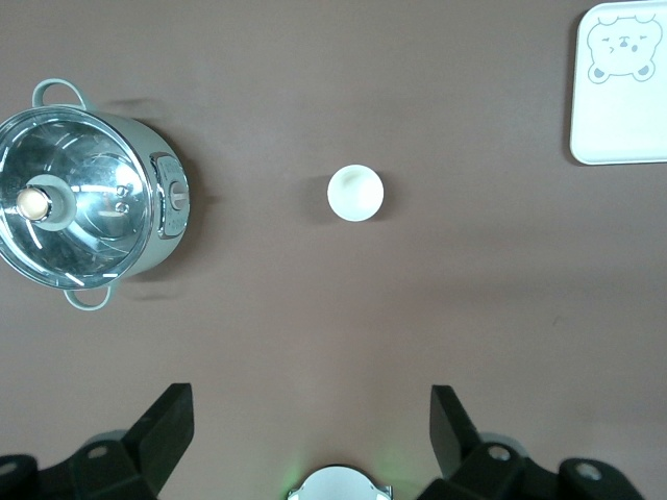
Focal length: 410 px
**Question:** Quick one: depth of the spot at pixel 361,455? Measure in millimetres. A rough figure will do.
**Answer:** 725

**Question:** Is the spot at pixel 423,182 more distant from the camera than 300 millimeters?
**Answer:** Yes.

**Question:** Which has the lower depth value, the spot at pixel 631,98 or the spot at pixel 23,319?
**Answer:** spot at pixel 631,98

**Question:** Now find how far the spot at pixel 581,264 is from the spot at pixel 621,293. Measure in millimetres. A rough figure will do.
**Answer:** 84

**Question:** Compute the norm of the vector from the spot at pixel 631,98 to the spot at pixel 642,78. Measure in millimetres. A rough figure will do.
**Answer:** 30

**Question:** How far back from the lens is the spot at pixel 621,293? Measure in millimetres. A rough figure will do.
**Answer:** 646

